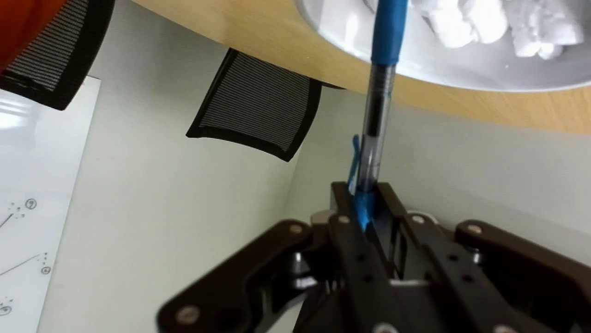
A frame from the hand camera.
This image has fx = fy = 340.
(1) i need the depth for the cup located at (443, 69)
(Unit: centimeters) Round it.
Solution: About 19 cm from the camera.
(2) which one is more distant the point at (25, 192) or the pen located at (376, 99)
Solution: The point at (25, 192) is further away.
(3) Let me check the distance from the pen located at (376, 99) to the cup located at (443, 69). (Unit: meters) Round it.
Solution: About 0.07 m, straight-line.
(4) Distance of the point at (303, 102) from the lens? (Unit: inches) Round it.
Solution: That's 50 in.
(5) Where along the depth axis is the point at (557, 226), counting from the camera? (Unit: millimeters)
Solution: It's about 1147 mm away.
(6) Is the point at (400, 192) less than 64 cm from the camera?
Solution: no
